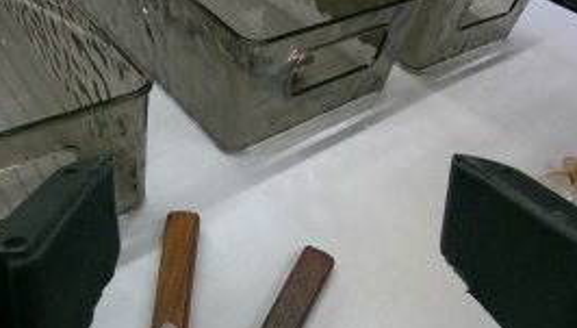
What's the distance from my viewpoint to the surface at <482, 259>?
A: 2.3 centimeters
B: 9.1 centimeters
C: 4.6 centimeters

B

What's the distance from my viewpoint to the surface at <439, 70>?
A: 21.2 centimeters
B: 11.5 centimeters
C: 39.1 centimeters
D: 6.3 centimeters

C

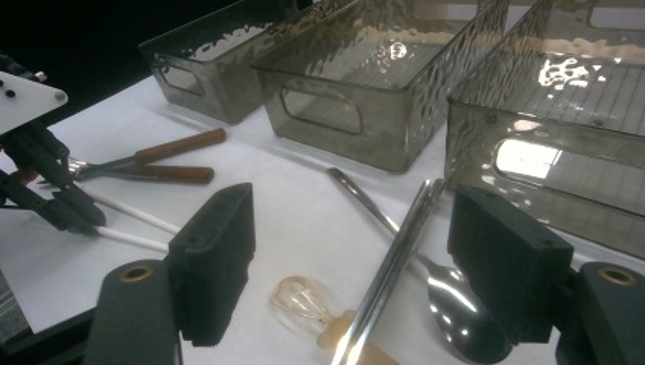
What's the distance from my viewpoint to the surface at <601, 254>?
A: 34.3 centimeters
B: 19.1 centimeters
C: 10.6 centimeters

B

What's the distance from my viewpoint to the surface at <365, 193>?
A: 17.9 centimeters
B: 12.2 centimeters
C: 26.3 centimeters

C

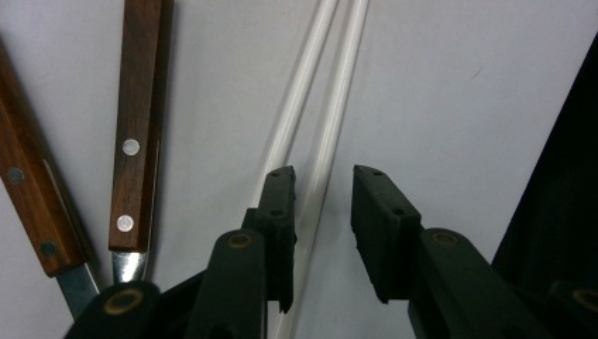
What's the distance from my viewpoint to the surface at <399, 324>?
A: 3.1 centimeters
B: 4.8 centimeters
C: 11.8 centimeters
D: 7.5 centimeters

C

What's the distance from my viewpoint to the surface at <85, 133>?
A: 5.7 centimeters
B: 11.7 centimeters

B

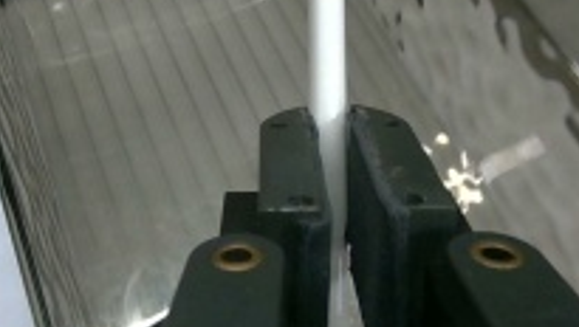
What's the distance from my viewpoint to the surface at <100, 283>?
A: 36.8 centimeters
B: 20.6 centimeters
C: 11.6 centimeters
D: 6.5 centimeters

B

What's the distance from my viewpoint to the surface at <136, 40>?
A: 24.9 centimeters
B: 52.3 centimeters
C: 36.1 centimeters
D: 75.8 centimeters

A

